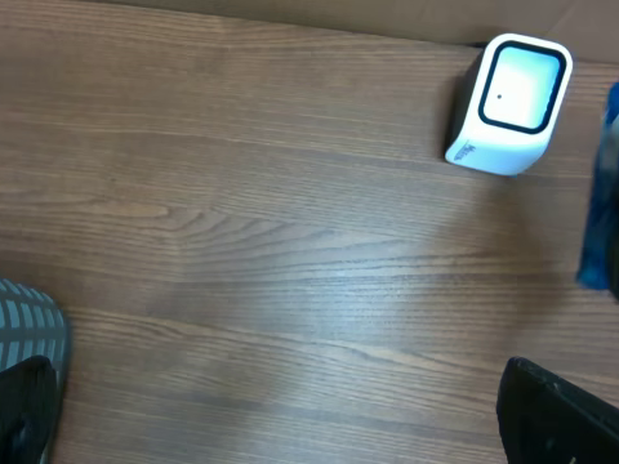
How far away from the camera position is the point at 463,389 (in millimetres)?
453

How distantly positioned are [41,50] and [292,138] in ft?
1.080

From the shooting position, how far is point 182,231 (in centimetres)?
45.8

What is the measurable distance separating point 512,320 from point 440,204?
0.482 feet

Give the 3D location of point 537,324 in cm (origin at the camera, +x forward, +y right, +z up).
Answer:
(47.3, 24.5, -10.0)

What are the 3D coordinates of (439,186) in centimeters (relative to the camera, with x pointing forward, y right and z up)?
(49.5, 14.7, 5.2)

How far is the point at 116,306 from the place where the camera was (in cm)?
43.6

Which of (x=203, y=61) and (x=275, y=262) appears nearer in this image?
(x=275, y=262)

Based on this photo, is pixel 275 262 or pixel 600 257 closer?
pixel 600 257

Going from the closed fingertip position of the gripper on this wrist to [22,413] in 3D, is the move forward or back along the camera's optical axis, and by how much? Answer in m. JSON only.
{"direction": "back", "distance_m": 0.019}

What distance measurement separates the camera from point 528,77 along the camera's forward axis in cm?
44.2

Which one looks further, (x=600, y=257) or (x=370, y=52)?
(x=370, y=52)

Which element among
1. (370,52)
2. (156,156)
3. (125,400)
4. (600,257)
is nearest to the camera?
(600,257)

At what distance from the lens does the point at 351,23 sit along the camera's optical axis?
513 millimetres

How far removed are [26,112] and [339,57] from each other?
383 millimetres

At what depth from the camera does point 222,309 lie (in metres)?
0.445

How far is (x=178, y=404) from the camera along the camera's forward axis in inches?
16.64

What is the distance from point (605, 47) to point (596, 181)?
30.7 centimetres

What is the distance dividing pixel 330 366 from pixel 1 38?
559 mm

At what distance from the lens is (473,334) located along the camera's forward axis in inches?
18.32

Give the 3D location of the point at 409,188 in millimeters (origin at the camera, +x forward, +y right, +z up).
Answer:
(491, 113, 49)

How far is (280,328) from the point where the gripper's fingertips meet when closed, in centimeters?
36.0

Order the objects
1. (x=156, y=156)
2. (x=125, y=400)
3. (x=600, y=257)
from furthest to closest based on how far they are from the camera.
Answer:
(x=156, y=156) > (x=125, y=400) > (x=600, y=257)

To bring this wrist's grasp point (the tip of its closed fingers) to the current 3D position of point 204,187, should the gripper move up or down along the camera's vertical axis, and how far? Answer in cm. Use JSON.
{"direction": "up", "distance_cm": 8.5}

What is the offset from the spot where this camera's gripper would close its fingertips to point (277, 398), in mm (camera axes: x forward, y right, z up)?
(339, -24, -140)

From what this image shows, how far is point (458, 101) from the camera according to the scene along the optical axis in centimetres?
49.7

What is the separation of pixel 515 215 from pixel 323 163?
0.742 ft
